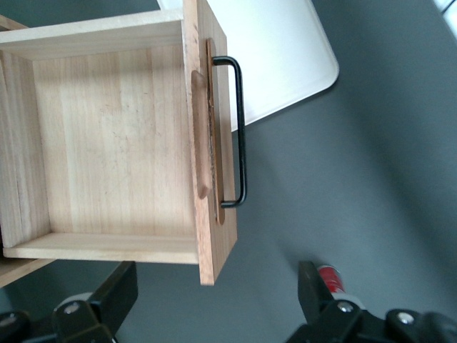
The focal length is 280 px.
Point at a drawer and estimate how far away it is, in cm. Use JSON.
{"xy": [116, 167], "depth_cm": 40.1}
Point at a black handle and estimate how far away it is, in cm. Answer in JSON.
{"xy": [218, 60], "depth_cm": 29.6}
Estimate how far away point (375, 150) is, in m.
0.51
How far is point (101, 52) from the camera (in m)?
0.38
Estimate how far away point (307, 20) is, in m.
0.51
